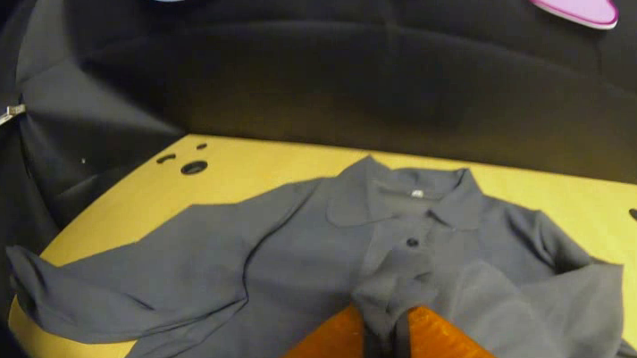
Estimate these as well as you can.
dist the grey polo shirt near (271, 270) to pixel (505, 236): 11 inches
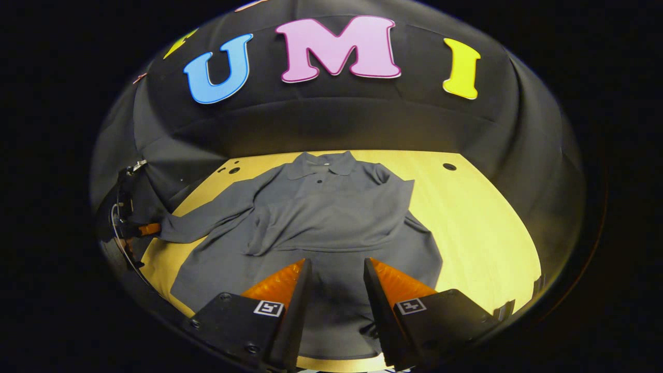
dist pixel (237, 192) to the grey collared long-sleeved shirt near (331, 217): 13 inches
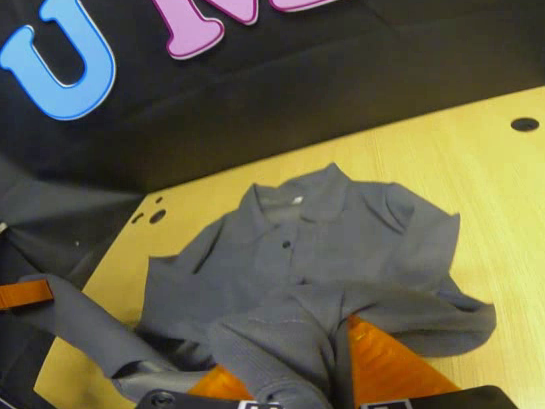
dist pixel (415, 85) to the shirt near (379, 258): 16 inches
